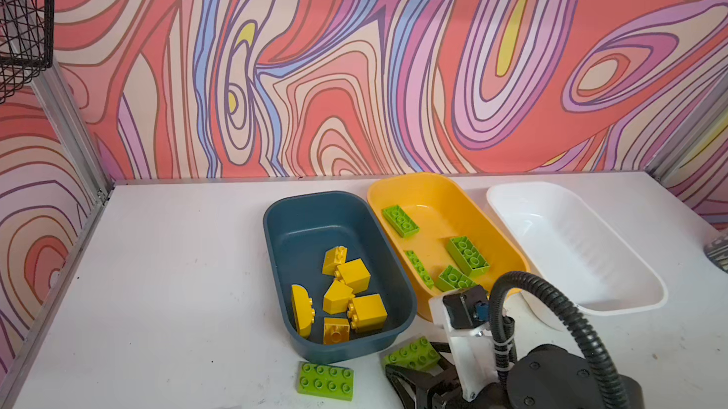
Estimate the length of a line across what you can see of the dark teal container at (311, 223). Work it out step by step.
True size ≈ 17.4 cm
Edges: (276, 289), (396, 257)
Apparent size = sqrt((396 - 276)^2 + (289 - 257)^2) = 124 px
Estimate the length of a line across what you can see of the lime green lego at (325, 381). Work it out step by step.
True size ≈ 6.4 cm
Edges: (298, 377), (353, 385)
Apparent size = sqrt((353 - 298)^2 + (385 - 377)^2) = 56 px
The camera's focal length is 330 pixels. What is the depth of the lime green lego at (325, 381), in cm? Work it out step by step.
Depth = focal length * true size / apparent size = 330 * 6.4 / 56 = 37.7 cm
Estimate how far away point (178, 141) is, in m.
0.62
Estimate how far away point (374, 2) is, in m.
0.51
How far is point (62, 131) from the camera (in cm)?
55.4
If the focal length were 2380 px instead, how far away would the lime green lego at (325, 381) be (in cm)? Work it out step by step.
Depth = focal length * true size / apparent size = 2380 * 6.4 / 56 = 272.0 cm
